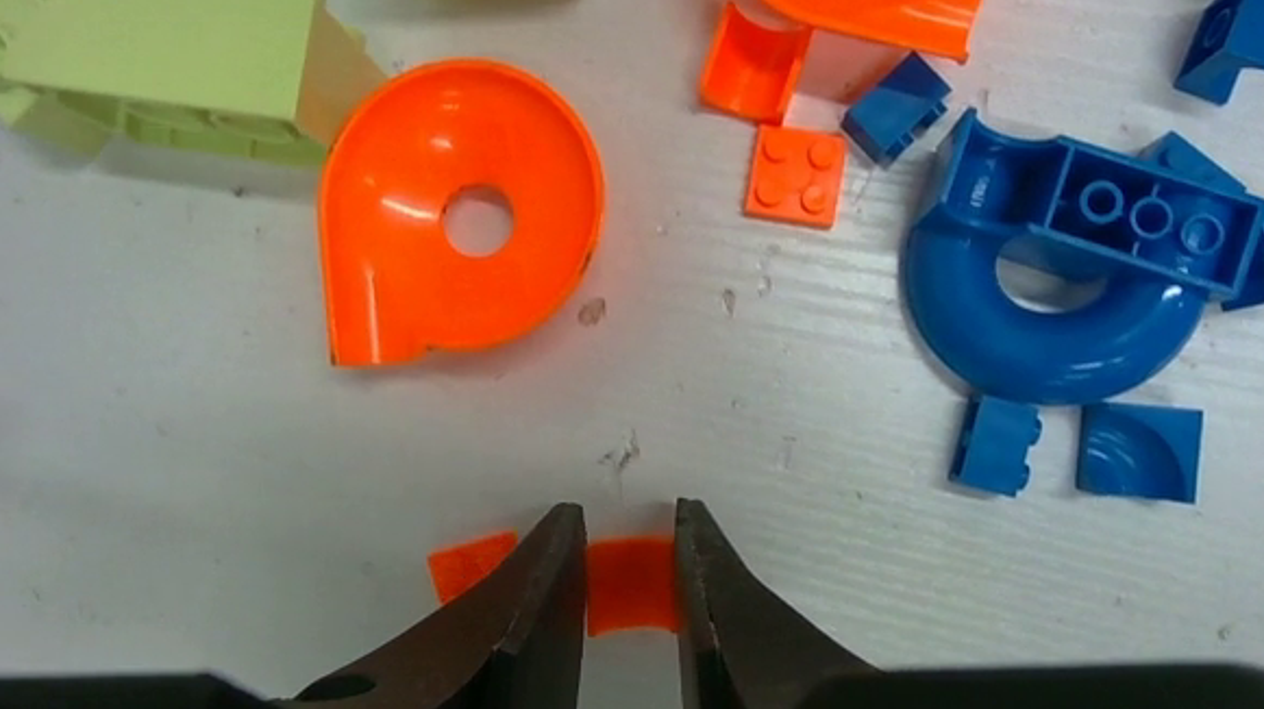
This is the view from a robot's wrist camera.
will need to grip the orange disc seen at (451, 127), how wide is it Around 1.8 inches across.
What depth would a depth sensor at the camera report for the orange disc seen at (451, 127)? Maybe 5.6 inches.
